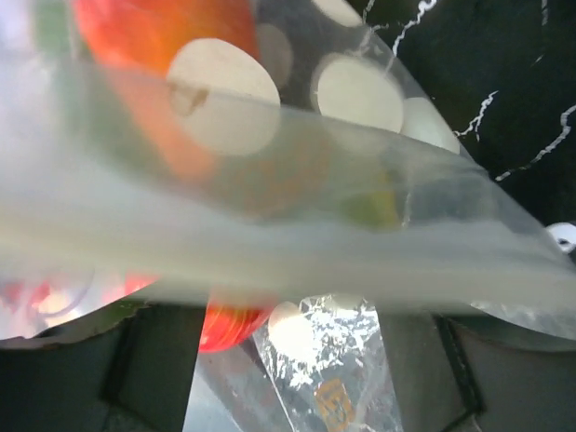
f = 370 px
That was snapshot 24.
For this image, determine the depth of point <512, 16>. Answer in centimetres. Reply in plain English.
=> In camera coordinates, point <512, 16> has a depth of 10.3 cm.
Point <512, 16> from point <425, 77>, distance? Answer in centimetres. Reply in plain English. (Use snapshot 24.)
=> Taking depth into account, point <512, 16> and point <425, 77> are 3.0 cm apart.
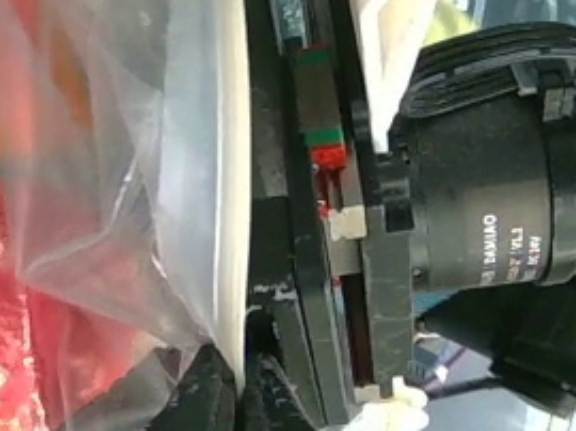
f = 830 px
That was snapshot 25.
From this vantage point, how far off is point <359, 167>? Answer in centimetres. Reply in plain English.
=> Measured from the camera, point <359, 167> is 16.8 cm away.
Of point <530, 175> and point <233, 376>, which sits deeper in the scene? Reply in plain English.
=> Comparing point <530, 175> with point <233, 376>, the object at greater depth is point <530, 175>.
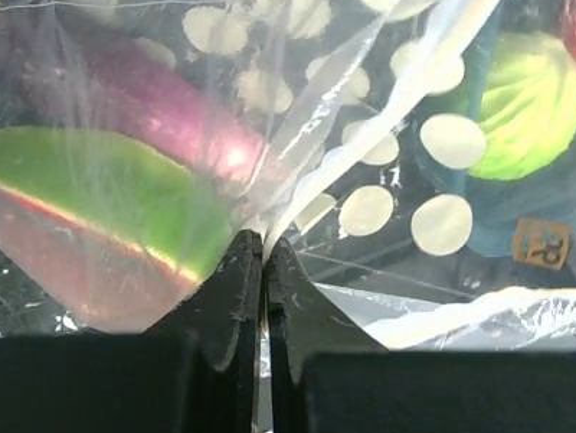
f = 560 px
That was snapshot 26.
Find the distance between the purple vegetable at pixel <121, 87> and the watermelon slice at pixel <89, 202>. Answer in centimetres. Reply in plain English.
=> The 3D distance between the purple vegetable at pixel <121, 87> and the watermelon slice at pixel <89, 202> comes to 3.6 cm.
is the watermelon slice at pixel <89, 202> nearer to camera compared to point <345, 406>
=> no
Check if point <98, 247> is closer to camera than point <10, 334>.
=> yes
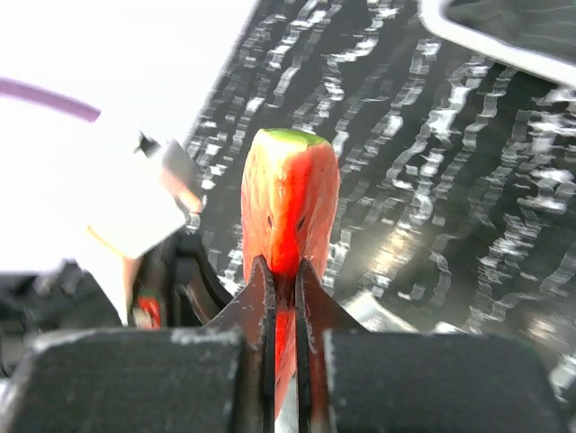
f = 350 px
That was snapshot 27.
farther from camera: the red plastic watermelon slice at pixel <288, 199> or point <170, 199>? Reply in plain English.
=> In terms of distance to the camera, between the red plastic watermelon slice at pixel <288, 199> and point <170, 199> the larger belongs to point <170, 199>.
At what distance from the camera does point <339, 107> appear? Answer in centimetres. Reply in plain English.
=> From the viewpoint of this photo, point <339, 107> is 49.1 cm away.
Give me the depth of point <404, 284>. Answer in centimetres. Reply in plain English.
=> From the viewpoint of this photo, point <404, 284> is 41.2 cm away.
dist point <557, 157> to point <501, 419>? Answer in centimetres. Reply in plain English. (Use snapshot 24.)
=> distance from point <557, 157> to point <501, 419> is roughly 8.4 cm
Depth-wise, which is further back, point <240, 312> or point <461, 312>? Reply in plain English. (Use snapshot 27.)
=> Seen from the camera, of point <240, 312> and point <461, 312> the further one is point <461, 312>.
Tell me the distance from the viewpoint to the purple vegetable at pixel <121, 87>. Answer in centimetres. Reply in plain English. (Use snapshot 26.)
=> The purple vegetable at pixel <121, 87> appears at a camera distance of 16.5 cm.
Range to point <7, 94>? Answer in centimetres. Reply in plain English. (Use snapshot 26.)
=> From where the picture was taken, point <7, 94> is about 16.2 cm away.
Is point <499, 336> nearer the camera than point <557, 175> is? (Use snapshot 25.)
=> no
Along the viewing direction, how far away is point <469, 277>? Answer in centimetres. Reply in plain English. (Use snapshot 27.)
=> The camera depth at point <469, 277> is 37.6 cm.
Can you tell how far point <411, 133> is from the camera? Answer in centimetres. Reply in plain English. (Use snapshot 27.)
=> The z-distance from the camera to point <411, 133> is 42.9 cm.
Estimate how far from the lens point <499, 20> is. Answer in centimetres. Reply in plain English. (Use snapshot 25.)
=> In camera coordinates, point <499, 20> has a depth of 53.7 cm.
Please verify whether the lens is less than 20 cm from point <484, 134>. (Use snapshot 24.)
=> yes
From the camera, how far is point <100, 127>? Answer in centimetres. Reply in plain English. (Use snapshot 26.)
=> From where the picture was taken, point <100, 127> is about 16.4 cm away.
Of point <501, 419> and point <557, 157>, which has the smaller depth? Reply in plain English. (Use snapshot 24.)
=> Of point <501, 419> and point <557, 157>, the lower depth value goes to point <501, 419>.
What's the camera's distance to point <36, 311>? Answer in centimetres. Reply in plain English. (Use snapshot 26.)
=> Looking through the camera, point <36, 311> is about 30.4 cm away.
